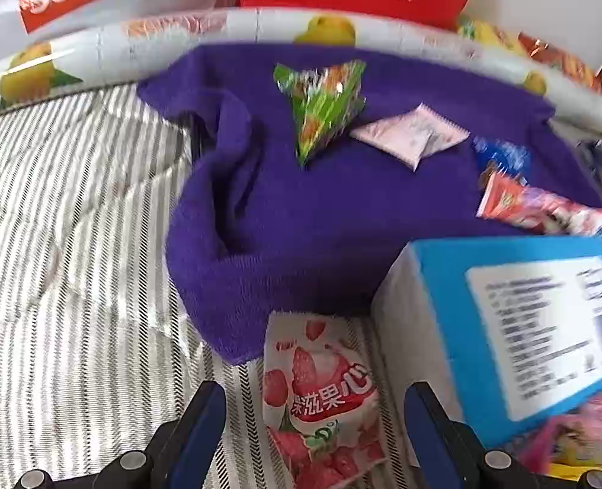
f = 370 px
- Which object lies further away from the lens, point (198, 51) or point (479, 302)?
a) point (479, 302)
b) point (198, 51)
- b
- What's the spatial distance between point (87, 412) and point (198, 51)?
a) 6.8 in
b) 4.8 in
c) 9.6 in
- c
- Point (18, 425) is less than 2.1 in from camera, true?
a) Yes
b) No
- b
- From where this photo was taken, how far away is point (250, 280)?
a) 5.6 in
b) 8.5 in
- a
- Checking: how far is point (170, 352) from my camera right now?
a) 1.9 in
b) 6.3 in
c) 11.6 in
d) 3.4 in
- b
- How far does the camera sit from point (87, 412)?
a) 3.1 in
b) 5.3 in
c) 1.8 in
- b
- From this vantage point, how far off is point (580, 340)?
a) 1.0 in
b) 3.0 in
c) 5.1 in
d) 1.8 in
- c
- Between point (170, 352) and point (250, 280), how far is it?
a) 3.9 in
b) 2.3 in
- b
